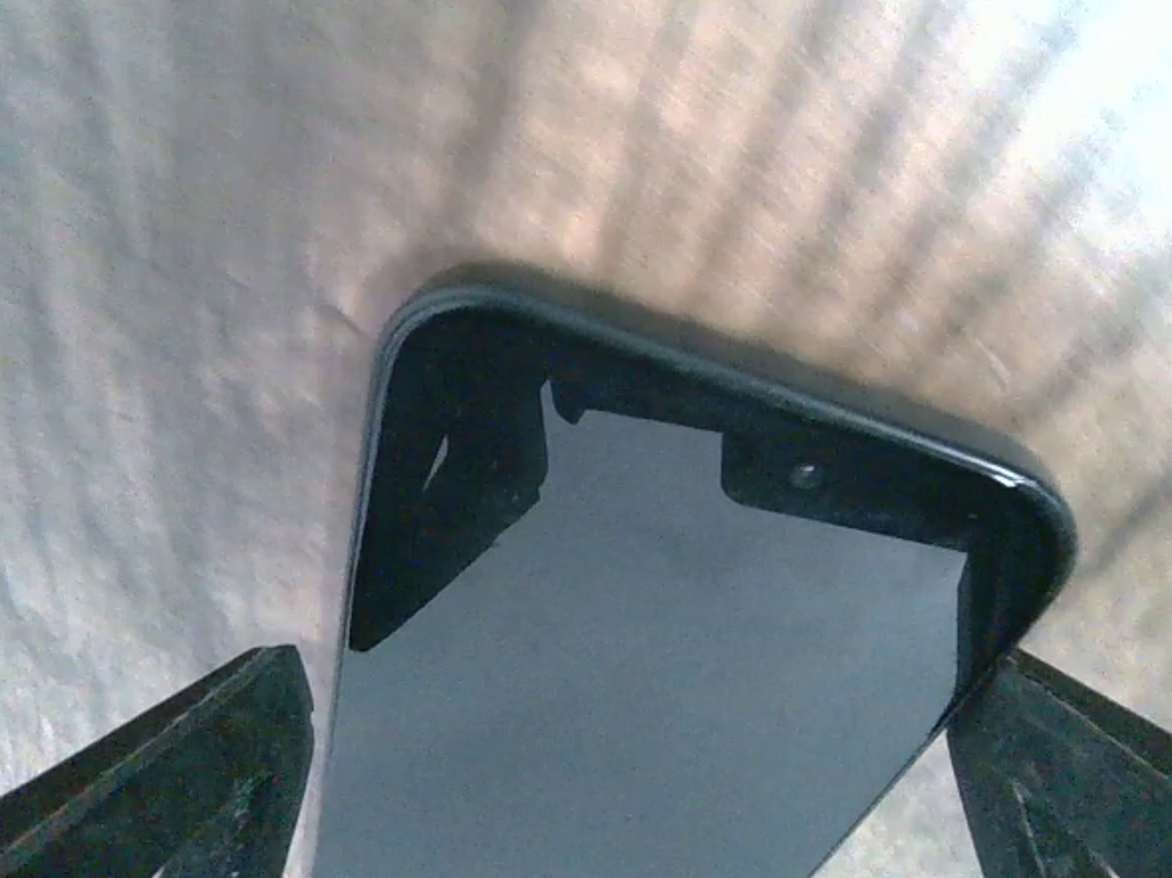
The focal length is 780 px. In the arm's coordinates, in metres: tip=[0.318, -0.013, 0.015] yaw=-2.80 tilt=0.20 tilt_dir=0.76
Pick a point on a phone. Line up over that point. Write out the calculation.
Phone: pixel (684, 581)
Going straight down, the gripper lands at: (634, 666)
Error right in the picture ≈ 0.006 m
Error up in the picture ≈ 0.016 m
Picture right, in the arm's axes = (cos(yaw), sin(yaw)) = (cos(-2.80), sin(-2.80)) = (-0.942, -0.335)
Picture up, in the arm's axes = (-sin(yaw), cos(yaw)) = (0.335, -0.942)
Move = error right * picture right + error up * picture up = 0.006 * (-0.942, -0.335) + 0.016 * (0.335, -0.942) = (0.000, -0.017) m
Target = tip + move = (0.318, -0.013) + (0.000, -0.017) = (0.318, -0.030) m
Length of the move = sqrt(0.000^2 + (-0.017)^2) = 0.017 m
Lined up before the move (within 0.02 m)? 0.017 < 0.02, so yes
